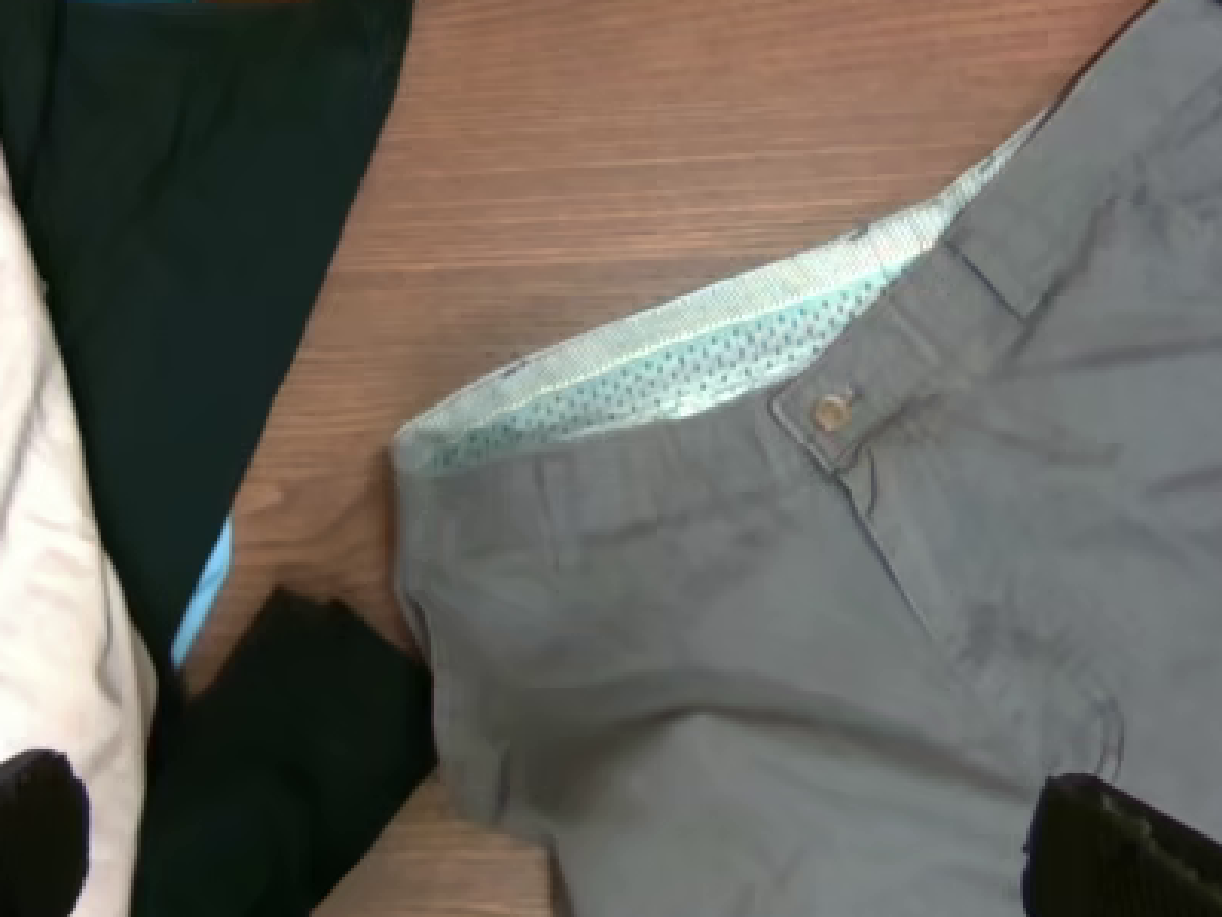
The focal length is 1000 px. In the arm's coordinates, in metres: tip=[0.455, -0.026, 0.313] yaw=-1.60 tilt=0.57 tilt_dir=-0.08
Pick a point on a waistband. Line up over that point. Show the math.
Waistband: at (624, 475)
Spot straight below the gripper: (536, 629)
Error right in the image ≈ 0.036 m
Error up in the image ≈ 0.065 m
Image right, in the arm's axes = (cos(yaw), sin(yaw)) = (cos(-1.60), sin(-1.60)) = (-0.029, -1.000)
Image up, in the arm's axes = (-sin(yaw), cos(yaw)) = (1.000, -0.029)
Move = error right · image right + error up · image up = 0.036 · (-0.029, -1.000) + 0.065 · (1.000, -0.029) = (0.064, -0.038) m
New position = tip + move = (0.455, -0.026) + (0.064, -0.038) = (0.519, -0.064) m
Length of the move = √(0.064² + (-0.038)²) = 0.074 m
Lined up before the move (within 0.02 m)? 0.074 ≥ 0.02, so no
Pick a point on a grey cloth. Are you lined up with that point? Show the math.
Grey cloth: at (1086, 518)
Spot straight below the gripper: (536, 629)
Error right in the image ≈ 0.232 m
Error up in the image ≈ 0.049 m
Image right, in the arm's axes = (cos(yaw), sin(yaw)) = (cos(-1.60), sin(-1.60)) = (-0.029, -1.000)
Image up, in the arm's axes = (-sin(yaw), cos(yaw)) = (1.000, -0.029)
Move = error right · image right + error up · image up = 0.232 · (-0.029, -1.000) + 0.049 · (1.000, -0.029) = (0.042, -0.233) m
New position = tip + move = (0.455, -0.026) + (0.042, -0.233) = (0.497, -0.259) m
Length of the move = √(0.042² + (-0.233)²) = 0.237 m
Lined up (within 0.02 m)? 0.237 ≥ 0.02, so no
